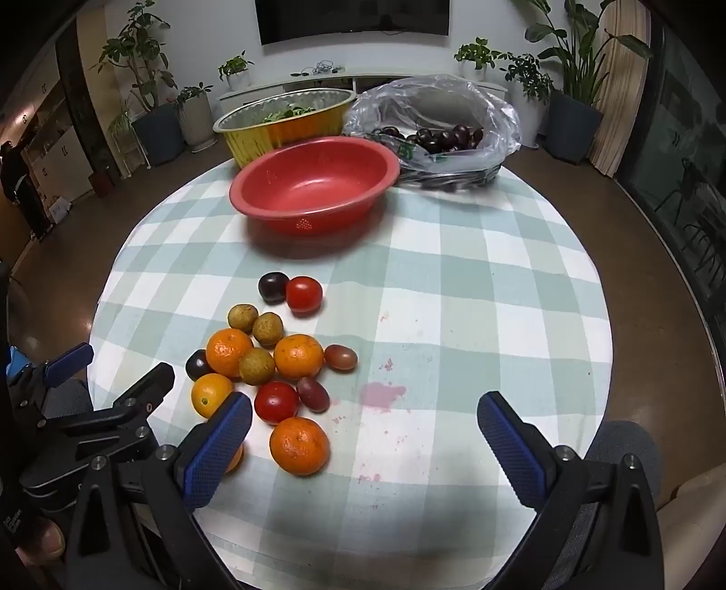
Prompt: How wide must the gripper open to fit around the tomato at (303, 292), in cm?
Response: 3.1 cm.

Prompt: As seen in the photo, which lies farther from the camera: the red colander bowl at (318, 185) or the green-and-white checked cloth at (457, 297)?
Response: The red colander bowl.

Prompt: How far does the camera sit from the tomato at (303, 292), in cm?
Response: 22.5 cm.

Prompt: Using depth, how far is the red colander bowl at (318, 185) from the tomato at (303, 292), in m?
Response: 0.207 m.

